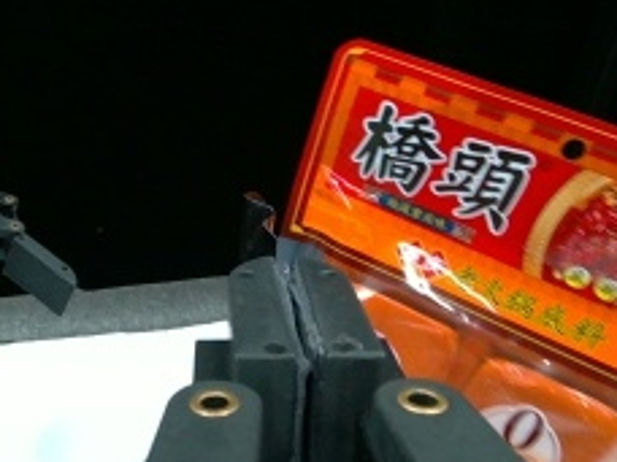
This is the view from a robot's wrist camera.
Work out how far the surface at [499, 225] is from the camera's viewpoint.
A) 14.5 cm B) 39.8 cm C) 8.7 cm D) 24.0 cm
D) 24.0 cm

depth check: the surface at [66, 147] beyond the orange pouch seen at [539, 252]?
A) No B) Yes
B) Yes

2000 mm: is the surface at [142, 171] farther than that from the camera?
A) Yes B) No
B) No

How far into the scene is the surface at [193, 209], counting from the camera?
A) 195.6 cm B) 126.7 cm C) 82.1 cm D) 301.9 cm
B) 126.7 cm

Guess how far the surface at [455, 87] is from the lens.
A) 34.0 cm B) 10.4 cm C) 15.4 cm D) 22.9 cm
D) 22.9 cm

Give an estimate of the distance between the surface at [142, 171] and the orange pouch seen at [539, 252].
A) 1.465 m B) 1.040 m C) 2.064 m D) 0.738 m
B) 1.040 m

